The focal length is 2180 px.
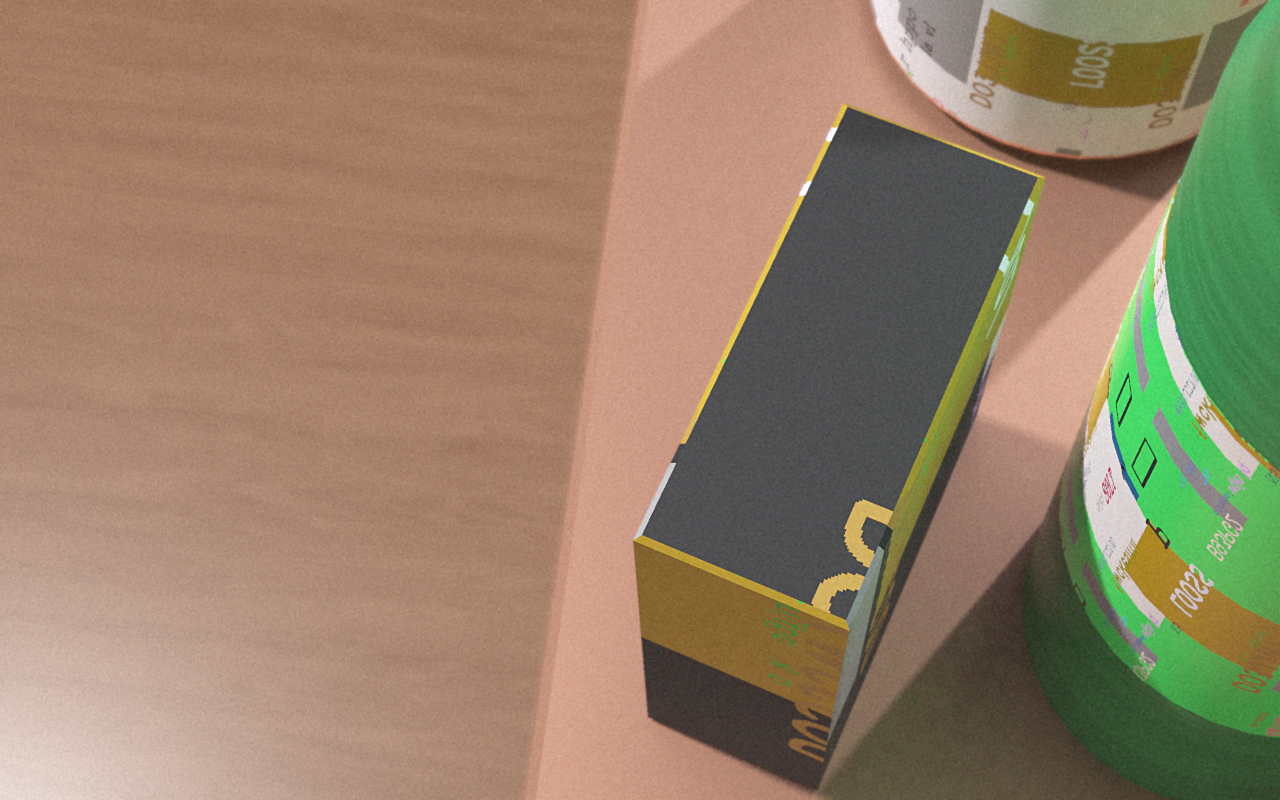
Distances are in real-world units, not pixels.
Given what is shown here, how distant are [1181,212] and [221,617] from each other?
92.9 cm

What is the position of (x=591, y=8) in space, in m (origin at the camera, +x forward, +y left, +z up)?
(1.251, 0.028, 0.225)

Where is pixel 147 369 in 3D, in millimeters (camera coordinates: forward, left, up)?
(1165, 263, 16)

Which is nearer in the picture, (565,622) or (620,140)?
(565,622)

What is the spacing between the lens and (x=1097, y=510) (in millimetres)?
278

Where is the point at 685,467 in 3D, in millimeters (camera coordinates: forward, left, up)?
(265, -6, -8)

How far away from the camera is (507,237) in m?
1.192

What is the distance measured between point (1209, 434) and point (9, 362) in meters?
1.018

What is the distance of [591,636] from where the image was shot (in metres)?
0.340

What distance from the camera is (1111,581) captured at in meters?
0.282

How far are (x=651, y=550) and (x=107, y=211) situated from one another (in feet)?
3.265

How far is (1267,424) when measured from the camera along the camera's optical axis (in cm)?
22.0

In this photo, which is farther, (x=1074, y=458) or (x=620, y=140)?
(x=620, y=140)

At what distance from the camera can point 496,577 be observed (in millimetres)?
1112

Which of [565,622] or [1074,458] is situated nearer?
[1074,458]

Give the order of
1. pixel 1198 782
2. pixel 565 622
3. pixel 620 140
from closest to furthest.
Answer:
pixel 1198 782
pixel 565 622
pixel 620 140

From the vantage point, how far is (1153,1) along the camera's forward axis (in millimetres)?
325

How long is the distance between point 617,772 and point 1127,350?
0.378 ft

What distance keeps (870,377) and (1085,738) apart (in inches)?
3.46

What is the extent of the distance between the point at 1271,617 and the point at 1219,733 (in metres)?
0.045

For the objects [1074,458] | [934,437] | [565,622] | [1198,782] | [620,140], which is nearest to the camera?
[934,437]

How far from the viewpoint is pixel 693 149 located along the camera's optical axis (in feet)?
1.230

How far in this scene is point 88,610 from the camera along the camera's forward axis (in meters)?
1.111
